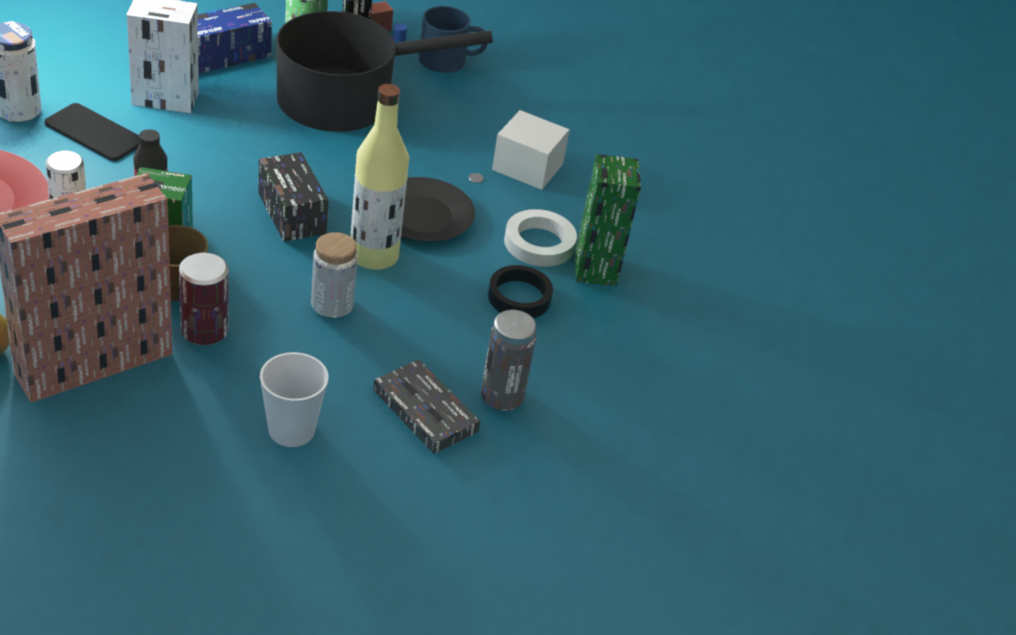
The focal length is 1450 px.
Relative to the camera, is the cup at column 293, row 382 nearer than the plate at column 435, row 209?

Yes

Relative to the camera, is pixel column 591, row 144 nearer than pixel column 637, row 433?

No

Relative to the camera, is the box at column 293, row 196 nearer than pixel column 258, row 40?

Yes

Measure the plate at column 435, row 209 to the box at column 293, row 196, straight line. Answer in a sentence.

My estimate is 0.24 meters.

